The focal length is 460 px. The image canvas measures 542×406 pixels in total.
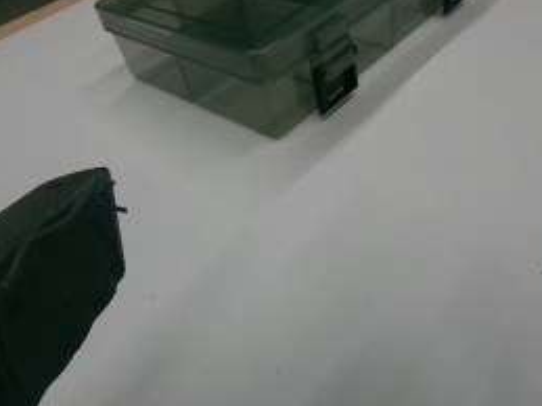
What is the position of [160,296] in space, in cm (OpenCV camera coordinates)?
(-4.0, 3.4, 16.7)

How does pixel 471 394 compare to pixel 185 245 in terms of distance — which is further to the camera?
pixel 185 245

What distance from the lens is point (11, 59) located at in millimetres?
347

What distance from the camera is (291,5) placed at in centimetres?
21.9

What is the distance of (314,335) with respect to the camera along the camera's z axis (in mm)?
143

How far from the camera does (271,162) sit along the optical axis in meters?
0.208

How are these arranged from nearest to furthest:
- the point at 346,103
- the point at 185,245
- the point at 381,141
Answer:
the point at 185,245
the point at 381,141
the point at 346,103

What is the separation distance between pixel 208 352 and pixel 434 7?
0.787 feet

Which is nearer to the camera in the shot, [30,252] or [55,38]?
[30,252]

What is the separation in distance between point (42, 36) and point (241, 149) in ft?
0.808

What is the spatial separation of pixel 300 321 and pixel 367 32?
0.155 m

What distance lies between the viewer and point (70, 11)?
0.395 m

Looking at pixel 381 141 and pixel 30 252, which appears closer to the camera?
pixel 30 252

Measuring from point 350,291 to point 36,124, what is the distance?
216 mm

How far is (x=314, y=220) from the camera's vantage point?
6.98 inches

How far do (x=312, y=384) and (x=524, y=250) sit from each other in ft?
0.277

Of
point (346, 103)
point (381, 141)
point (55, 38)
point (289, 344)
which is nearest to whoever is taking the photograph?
point (289, 344)

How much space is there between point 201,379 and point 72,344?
71 mm

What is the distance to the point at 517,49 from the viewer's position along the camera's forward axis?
23.5 cm

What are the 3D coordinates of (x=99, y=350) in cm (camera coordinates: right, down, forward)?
(-5.7, 4.9, 15.5)

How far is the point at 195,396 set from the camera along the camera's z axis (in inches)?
5.39

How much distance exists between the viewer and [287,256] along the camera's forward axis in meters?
0.168

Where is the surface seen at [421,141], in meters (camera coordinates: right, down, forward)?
(0.067, -0.027, 0.198)
